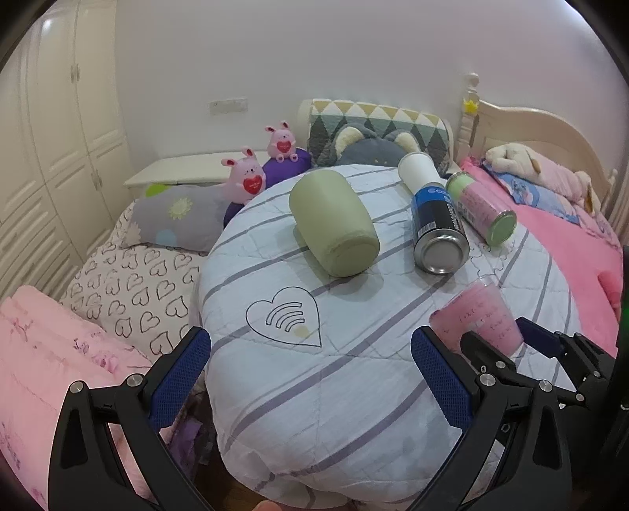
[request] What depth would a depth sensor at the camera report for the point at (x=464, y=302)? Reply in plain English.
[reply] That's 0.154 meters.
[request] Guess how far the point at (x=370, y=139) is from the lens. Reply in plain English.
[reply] Somewhere near 0.865 meters.
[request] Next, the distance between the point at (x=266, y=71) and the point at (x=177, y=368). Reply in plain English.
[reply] Around 1.347 meters.
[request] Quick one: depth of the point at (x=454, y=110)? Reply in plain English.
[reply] Around 0.909 meters.
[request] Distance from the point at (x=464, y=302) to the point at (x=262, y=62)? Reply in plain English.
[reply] approx 1.338 meters
